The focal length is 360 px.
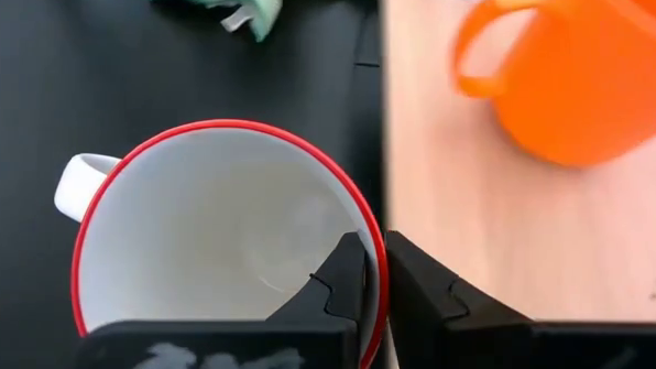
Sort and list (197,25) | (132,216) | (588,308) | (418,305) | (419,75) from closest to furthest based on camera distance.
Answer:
(418,305) < (132,216) < (588,308) < (419,75) < (197,25)

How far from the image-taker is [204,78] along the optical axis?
1.273ft

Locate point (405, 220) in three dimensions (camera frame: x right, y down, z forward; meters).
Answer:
(0.040, 0.019, 0.182)

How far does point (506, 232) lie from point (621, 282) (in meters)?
0.060

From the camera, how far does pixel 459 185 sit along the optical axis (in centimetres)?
19.2

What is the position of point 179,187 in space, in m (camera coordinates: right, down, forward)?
(-0.049, 0.001, 0.119)

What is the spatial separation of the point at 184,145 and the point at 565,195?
19.5 centimetres

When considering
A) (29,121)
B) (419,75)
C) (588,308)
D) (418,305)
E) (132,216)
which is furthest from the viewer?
(29,121)

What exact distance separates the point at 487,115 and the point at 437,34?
0.232 ft

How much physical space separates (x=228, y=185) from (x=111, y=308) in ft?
0.168

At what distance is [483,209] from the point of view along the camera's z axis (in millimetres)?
186

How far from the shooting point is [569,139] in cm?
17.9

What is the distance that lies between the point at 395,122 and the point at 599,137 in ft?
0.335

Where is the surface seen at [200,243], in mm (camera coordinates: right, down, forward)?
(-47, 22, 132)

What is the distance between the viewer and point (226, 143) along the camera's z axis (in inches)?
4.23

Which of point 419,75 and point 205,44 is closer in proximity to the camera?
point 419,75

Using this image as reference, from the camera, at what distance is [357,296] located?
66mm

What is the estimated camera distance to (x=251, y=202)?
0.133 meters

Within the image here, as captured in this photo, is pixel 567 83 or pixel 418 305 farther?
pixel 567 83

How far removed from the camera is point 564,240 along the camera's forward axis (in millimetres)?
181

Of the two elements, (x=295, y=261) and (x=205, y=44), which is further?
(x=205, y=44)

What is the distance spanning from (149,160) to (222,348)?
0.087 m

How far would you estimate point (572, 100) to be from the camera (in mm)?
163
